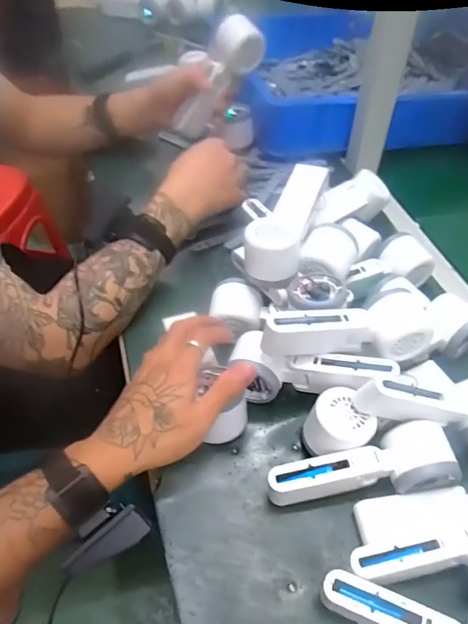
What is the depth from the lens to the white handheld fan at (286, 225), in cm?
50.6
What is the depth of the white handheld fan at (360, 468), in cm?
41.9
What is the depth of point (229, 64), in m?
0.62
